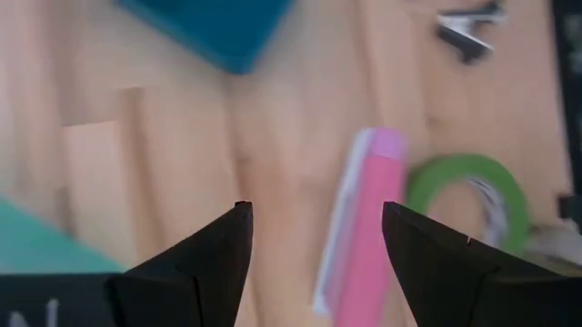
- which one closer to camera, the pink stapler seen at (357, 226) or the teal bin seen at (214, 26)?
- The pink stapler.
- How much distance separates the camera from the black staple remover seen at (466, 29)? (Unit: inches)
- About 10.9 inches.
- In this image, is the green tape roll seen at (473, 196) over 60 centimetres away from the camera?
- No.
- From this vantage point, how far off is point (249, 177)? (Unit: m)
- About 0.261 metres.
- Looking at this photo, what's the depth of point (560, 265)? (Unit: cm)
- About 27.5 centimetres.
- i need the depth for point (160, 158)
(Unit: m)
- About 0.252 metres.
